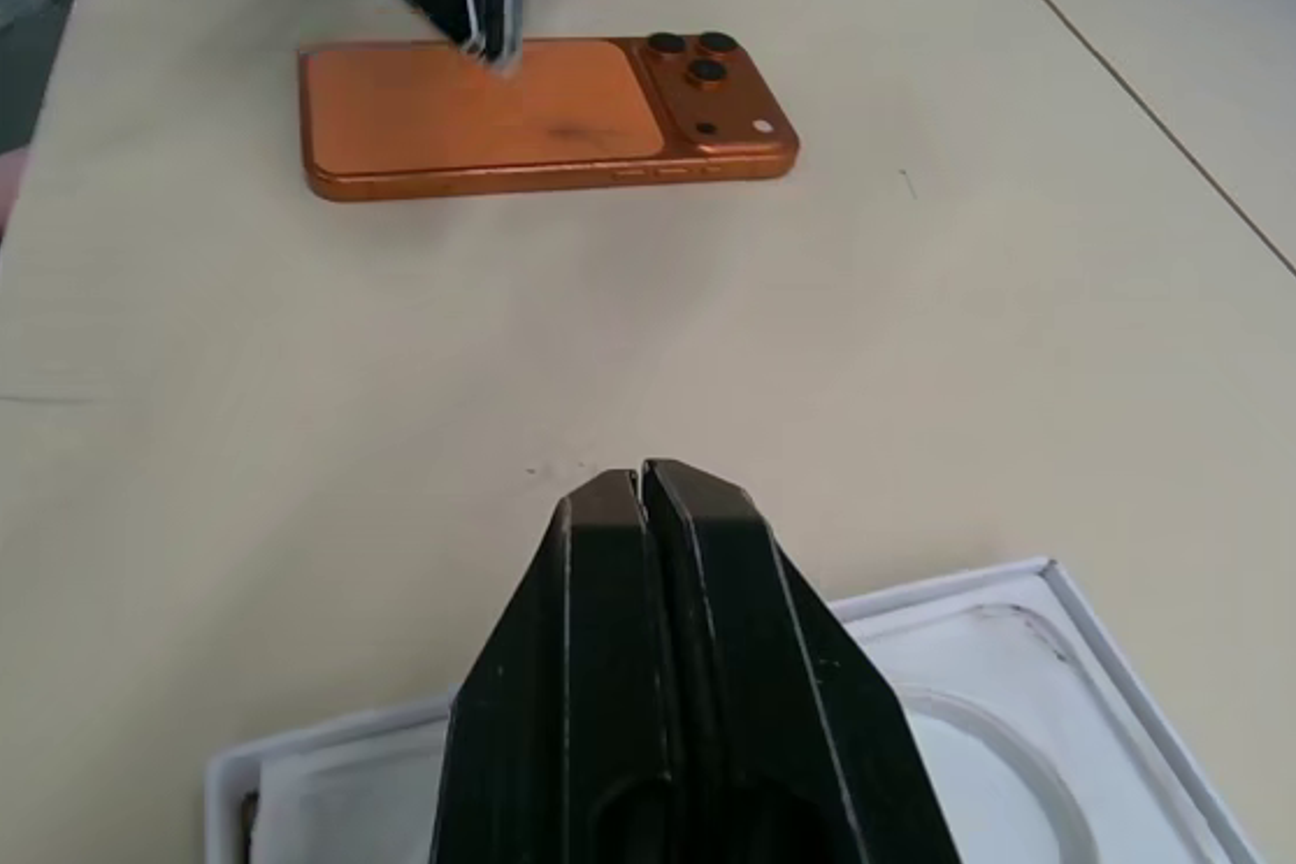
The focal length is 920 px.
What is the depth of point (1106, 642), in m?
0.20
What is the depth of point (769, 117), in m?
0.31
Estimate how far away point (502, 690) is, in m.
0.06
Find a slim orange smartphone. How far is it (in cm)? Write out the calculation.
Position in the image: (558, 112)
Edge pixels: (303, 124), (779, 106)
Apparent size = sqrt((779 - 303)^2 + (124 - 106)^2) = 476 px
True size ≈ 15.6 cm
Depth = focal length * true size / apparent size = 920 * 15.6 / 476 = 30.2 cm
